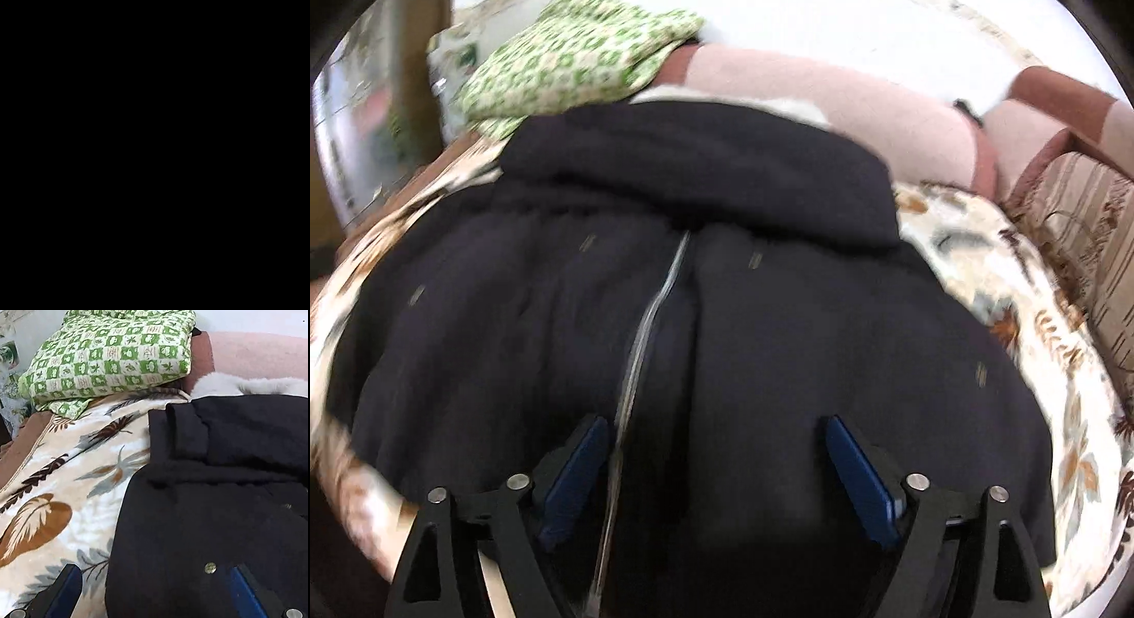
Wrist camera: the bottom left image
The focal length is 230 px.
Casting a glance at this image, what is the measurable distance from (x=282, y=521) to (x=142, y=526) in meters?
0.145

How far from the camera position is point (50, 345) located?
654mm

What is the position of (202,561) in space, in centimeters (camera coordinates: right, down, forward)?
(4.4, 8.6, 19.2)

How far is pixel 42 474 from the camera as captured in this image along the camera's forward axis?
441 millimetres

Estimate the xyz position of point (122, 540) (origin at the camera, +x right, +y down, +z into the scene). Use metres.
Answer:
(-0.033, 0.078, 0.229)

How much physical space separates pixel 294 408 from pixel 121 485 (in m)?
0.311

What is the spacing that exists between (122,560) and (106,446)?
1.078 ft

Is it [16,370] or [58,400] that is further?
[16,370]

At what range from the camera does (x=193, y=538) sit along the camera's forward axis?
0.216 m

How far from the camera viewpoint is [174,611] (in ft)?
0.513

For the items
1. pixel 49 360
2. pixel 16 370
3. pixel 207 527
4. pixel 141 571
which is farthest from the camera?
pixel 16 370

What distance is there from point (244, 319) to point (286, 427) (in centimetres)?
70.2

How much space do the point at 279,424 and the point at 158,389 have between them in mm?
438

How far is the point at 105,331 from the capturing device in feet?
1.907

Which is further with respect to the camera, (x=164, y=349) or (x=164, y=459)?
(x=164, y=349)

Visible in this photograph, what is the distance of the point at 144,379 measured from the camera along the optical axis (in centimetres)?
59.0

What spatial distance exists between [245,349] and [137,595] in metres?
0.692

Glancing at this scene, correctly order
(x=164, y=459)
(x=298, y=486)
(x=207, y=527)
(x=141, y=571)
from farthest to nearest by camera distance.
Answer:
(x=164, y=459), (x=298, y=486), (x=207, y=527), (x=141, y=571)

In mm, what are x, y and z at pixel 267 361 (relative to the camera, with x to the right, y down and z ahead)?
(325, -317, 581)

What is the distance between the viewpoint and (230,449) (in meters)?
0.300

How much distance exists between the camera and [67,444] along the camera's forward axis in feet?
1.790

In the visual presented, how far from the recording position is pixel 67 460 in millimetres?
477

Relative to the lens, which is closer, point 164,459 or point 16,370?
point 164,459
